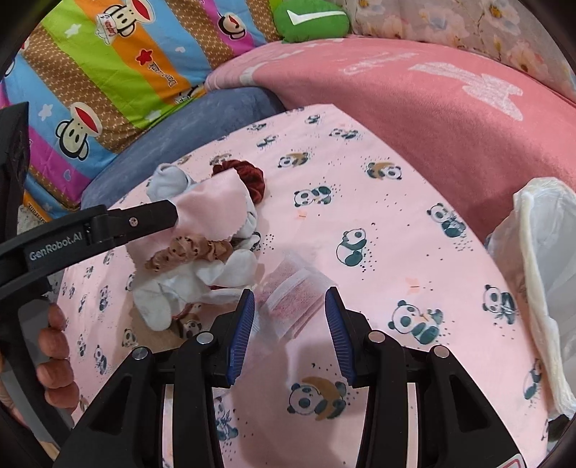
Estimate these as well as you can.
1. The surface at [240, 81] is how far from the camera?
About 55.8 cm.
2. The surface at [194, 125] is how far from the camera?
About 50.1 cm.
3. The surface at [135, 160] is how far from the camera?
About 49.6 cm.
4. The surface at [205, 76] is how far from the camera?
About 69.0 cm.
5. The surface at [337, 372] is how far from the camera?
About 11.5 cm.
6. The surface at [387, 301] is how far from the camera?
About 13.0 cm.
